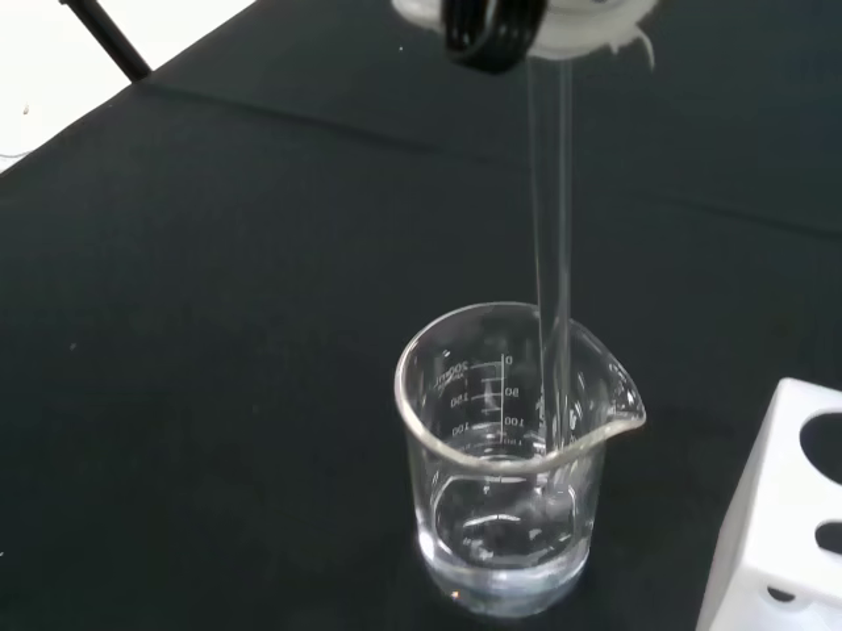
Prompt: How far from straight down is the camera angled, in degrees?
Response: 46

